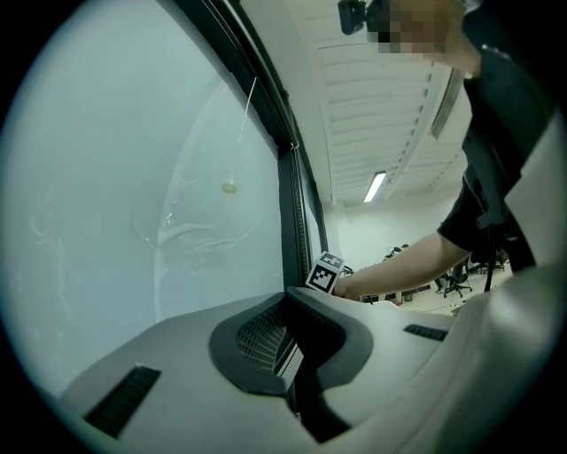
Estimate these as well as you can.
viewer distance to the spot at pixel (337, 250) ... 9 ft
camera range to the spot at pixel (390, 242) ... 9 ft
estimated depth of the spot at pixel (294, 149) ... 2 ft
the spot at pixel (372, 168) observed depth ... 7 ft
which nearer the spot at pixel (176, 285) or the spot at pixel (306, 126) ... the spot at pixel (176, 285)
